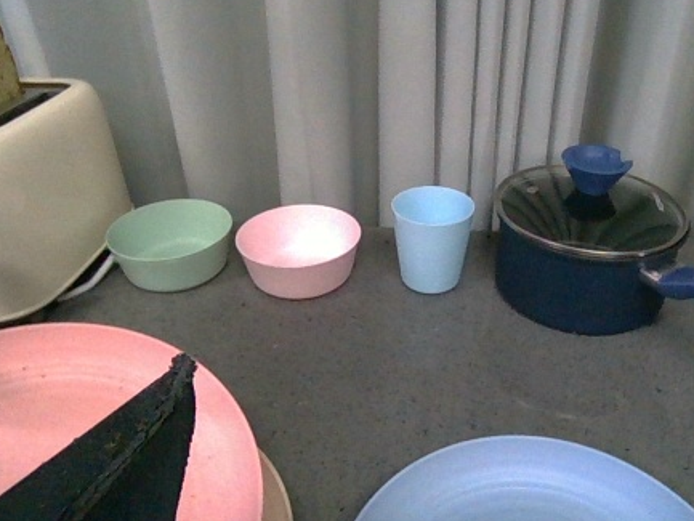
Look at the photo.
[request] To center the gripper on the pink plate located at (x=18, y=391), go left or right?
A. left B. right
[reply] A
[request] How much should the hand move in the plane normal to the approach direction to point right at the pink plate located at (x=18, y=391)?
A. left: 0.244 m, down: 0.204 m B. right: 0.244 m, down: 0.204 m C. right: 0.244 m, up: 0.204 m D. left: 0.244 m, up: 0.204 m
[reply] A
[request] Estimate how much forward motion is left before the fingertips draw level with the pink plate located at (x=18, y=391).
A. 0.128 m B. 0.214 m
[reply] B
